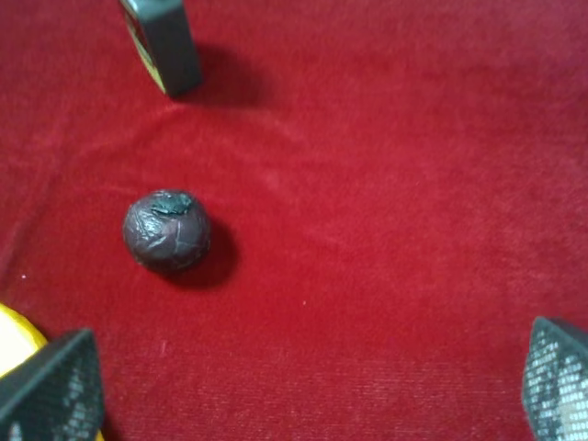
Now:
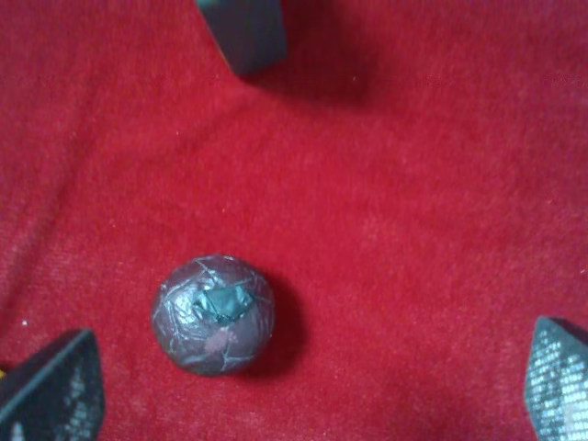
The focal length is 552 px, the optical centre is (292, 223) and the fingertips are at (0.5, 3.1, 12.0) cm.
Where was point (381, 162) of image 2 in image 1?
[273, 136]
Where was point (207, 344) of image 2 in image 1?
[163, 229]
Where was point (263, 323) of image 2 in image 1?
[201, 220]
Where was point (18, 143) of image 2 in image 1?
[19, 157]
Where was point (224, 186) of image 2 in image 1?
[168, 164]
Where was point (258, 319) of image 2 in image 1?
[198, 217]
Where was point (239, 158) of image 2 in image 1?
[176, 146]
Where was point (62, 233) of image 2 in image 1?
[53, 211]
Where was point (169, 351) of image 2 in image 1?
[136, 244]
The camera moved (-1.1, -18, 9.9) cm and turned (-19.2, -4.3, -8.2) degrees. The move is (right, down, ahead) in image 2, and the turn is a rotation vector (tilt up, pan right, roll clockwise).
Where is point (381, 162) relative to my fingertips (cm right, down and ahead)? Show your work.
Match in image 1: (273, 136)
Lens distortion: small
Without the rotation = (273, 136) rotated by (19.2, 4.3, 8.2) degrees = (344, -71)
Disparity in y = -71 - 162 = -233 px
Pixels from centre = -71 - 223 = -294 px
Depth = (focal length * move down - pixels from centre * move ahead) / disparity = (552 * (-18) - (-294) * 9.9) / (-233) = (-9936 - (-2910.6)) / (-233) = -7025.4 / (-233) = 30.2 cm
Right of the camera = (x - centre x) * depth / focal length = (381 - 292) * 30.2 / 552 = 4.9 cm
Down from the camera = (y - centre y) * depth / focal length = (162 - 223) * 30.2 / 552 = -3.3 cm
Offset = (right, down, depth) - fingertips = (4.9, -3.3, 30.2) - (0.5, 3.1, 12.0) = (4.4, -6.4, 18.2) cm
Between the fingers? no
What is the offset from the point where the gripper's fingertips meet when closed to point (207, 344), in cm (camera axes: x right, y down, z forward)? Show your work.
Match in image 1: (163, 229)
Lens distortion: small
Without the rotation = (163, 229) rotated by (19.2, 4.3, 8.2) degrees = (214, 23)
Disparity in y = 23 - 344 = -321 px
Pixels from centre = 23 - 223 = -200 px
Depth = (focal length * move down - pixels from centre * move ahead) / disparity = (552 * (-18) - (-200) * 9.9) / (-321) = (-9936 - (-1980)) / (-321) = -7956 / (-321) = 24.8 cm
Right of the camera = (x - centre x) * depth / focal length = (207 - 292) * 24.8 / 552 = -3.8 cm
Down from the camera = (y - centre y) * depth / focal length = (344 - 223) * 24.8 / 552 = 5.4 cm
Offset = (right, down, depth) - fingertips = (-3.8, 5.4, 24.8) - (0.5, 3.1, 12.0) = (-4.3, 2.3, 12.8) cm
Between the fingers? no
